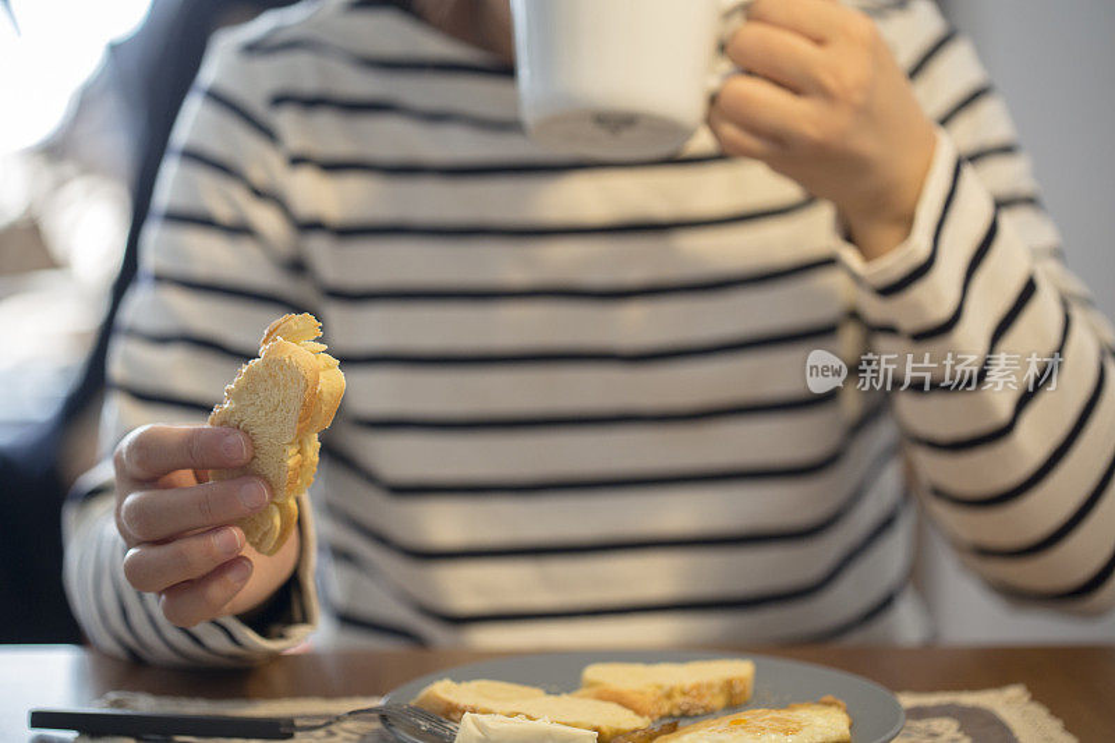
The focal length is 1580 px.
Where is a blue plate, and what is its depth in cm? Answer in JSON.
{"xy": [770, 685], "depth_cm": 78.2}
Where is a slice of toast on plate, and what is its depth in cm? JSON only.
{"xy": [671, 686], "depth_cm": 75.5}
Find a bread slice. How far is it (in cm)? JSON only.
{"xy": [282, 421], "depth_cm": 71.2}
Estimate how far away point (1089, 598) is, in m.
1.049
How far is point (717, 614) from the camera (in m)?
1.147
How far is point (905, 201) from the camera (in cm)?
92.8
